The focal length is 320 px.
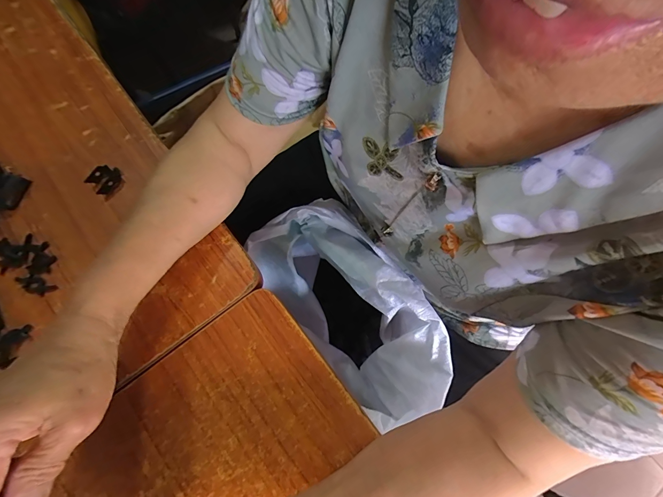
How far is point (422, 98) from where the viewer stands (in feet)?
0.644

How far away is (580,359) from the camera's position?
7.46 inches

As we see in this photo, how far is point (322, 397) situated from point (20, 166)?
421 mm

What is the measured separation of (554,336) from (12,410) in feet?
1.082

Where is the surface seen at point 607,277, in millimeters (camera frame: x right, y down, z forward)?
(153, 16, 178)

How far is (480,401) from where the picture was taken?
26.4 cm

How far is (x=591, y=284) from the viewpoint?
0.620 feet

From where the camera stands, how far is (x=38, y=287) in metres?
0.317

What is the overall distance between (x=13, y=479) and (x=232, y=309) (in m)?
0.173

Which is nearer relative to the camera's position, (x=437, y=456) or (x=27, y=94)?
(x=437, y=456)

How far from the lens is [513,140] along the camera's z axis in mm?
178

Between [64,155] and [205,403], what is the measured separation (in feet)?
1.057

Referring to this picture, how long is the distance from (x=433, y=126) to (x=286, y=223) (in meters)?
0.269

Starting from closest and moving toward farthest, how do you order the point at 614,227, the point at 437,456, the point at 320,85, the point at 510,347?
1. the point at 614,227
2. the point at 437,456
3. the point at 320,85
4. the point at 510,347

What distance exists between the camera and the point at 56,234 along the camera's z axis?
0.338 meters

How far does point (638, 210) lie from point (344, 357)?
0.485 metres

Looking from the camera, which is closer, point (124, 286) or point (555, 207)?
point (555, 207)

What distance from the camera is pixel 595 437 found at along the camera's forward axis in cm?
19.4

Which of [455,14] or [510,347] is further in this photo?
[510,347]

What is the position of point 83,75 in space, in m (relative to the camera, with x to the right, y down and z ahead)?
(-0.320, -0.223, 0.411)

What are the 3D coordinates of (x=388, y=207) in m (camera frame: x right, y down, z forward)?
(0.053, -0.038, 0.296)

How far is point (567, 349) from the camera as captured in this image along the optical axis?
0.197 metres

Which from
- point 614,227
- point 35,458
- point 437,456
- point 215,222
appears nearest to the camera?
point 614,227
